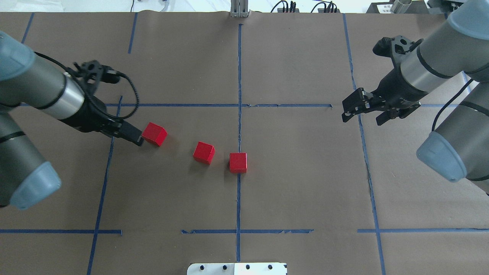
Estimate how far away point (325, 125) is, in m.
0.87
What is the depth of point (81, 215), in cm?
76.4
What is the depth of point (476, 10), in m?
0.35
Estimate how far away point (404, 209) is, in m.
0.79
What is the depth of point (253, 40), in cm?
99.2
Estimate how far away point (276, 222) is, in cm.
76.6
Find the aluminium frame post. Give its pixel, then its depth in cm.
(238, 8), 99.0 cm
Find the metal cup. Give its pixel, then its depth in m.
(398, 6), 1.078 m
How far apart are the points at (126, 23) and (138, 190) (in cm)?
64.9
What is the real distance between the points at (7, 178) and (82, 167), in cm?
43.5
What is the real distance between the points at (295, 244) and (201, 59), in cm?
69.0
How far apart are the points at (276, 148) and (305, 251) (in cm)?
31.0
